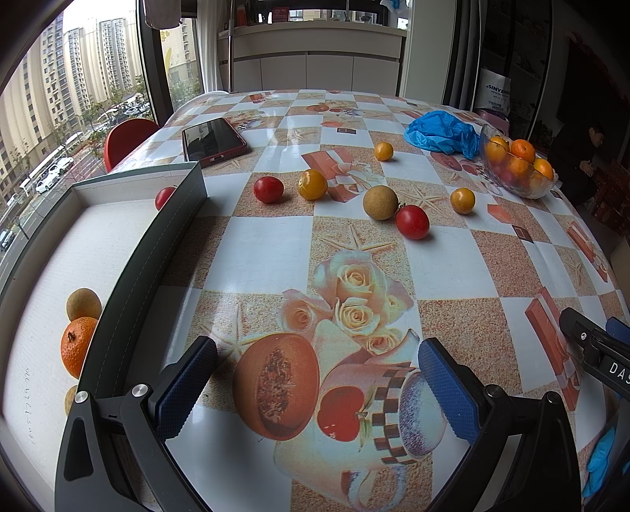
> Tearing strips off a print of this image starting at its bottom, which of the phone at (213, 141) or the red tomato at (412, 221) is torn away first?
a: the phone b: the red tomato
b
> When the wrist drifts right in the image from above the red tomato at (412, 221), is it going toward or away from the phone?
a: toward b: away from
b
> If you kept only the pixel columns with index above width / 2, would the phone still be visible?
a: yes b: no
b
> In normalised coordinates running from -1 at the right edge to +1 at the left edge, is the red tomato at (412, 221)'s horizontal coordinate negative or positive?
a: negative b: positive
a
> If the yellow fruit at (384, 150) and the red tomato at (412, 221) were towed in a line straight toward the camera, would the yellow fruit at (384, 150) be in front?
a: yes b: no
b
